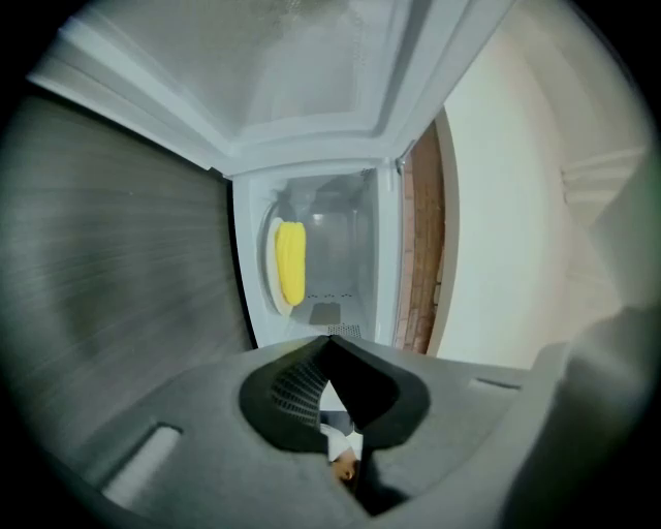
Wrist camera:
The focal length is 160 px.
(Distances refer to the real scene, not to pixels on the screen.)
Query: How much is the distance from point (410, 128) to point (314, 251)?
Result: About 414 millimetres.
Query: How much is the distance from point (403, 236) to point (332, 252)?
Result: About 308 millimetres.
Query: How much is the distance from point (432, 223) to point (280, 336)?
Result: About 759 millimetres.
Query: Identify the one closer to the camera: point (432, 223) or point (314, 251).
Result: Point (314, 251).
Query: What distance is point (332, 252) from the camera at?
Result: About 492 millimetres.
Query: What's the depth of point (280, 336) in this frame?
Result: About 269 millimetres.
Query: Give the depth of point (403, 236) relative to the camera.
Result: About 198 millimetres.
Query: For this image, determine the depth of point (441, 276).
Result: About 670 millimetres.
